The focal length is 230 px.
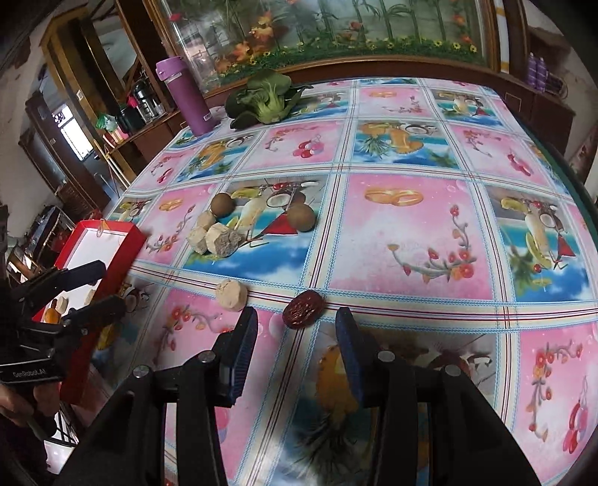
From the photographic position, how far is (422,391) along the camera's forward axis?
6.3 cm

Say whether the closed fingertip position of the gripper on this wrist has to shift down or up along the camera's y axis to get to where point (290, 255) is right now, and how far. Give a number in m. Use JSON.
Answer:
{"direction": "up", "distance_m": 0.035}

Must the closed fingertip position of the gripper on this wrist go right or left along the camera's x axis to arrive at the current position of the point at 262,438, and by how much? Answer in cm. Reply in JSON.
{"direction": "left", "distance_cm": 2.1}

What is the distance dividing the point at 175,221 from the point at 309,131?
226mm

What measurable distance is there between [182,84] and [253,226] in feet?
1.41

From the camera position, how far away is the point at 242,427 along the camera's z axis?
11.1cm

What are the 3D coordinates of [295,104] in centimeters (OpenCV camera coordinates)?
(-0.3, -28.1, 37.1)

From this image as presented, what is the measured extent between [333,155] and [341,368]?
22.2cm

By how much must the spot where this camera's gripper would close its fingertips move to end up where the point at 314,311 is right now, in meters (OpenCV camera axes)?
(0.010, -0.001, 0.006)

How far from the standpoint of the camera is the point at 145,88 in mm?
1127

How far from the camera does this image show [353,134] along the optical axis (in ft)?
0.89

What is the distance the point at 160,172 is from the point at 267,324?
417 mm

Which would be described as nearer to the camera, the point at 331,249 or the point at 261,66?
the point at 331,249

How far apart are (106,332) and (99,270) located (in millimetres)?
83

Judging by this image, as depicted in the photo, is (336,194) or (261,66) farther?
(261,66)

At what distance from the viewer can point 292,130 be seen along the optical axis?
324 mm

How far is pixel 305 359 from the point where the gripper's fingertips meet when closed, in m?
0.03

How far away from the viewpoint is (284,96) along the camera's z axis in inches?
13.74

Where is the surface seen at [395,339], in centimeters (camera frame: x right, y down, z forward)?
(6.0, 5.2, 12.4)

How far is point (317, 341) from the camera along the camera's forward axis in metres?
0.14

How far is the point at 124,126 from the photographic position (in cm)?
113.1

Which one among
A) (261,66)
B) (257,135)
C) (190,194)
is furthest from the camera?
(261,66)

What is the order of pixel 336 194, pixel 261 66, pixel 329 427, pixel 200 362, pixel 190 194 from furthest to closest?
pixel 261 66 > pixel 190 194 > pixel 336 194 > pixel 329 427 > pixel 200 362

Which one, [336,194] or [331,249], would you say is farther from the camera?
[336,194]

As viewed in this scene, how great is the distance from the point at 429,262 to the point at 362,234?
0.187ft

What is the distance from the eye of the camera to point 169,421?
0.389 feet

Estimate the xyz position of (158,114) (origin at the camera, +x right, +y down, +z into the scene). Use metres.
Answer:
(-1.034, -1.039, 1.265)
